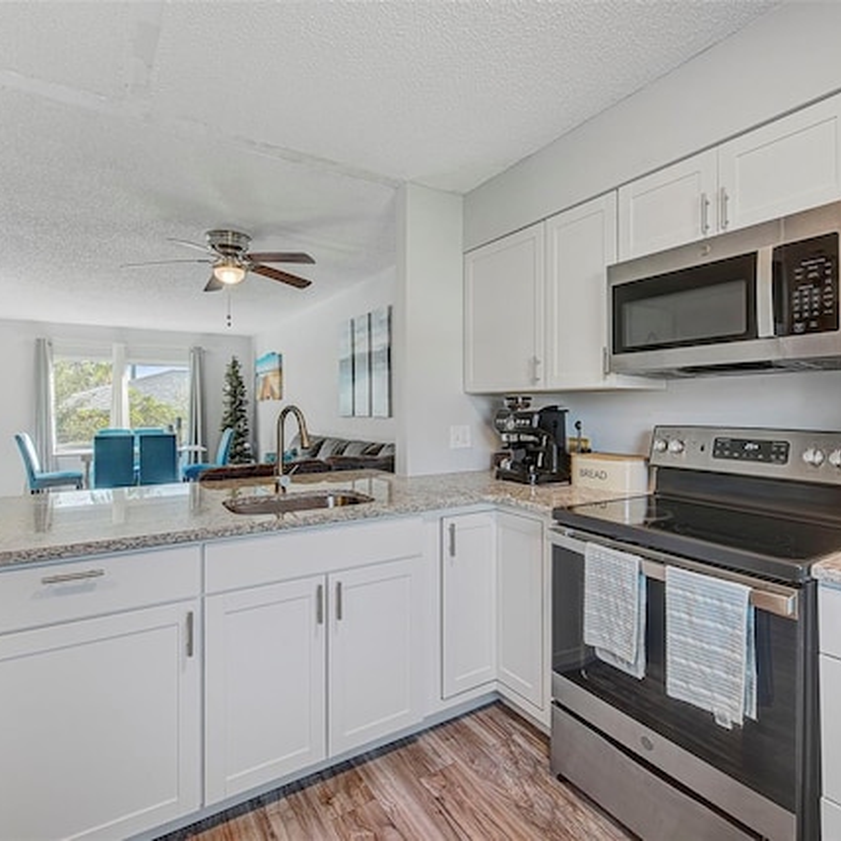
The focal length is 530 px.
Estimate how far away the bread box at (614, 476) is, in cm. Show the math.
Edges: (571, 470), (649, 477)
Physical size ≈ 32.5 cm
Size in the image = √((649 - 571)² + (477 - 470)²) = 78 px
Distance from the camera = focal length × physical size / size in the image = 530 × 32.5 / 78 = 220.8 cm
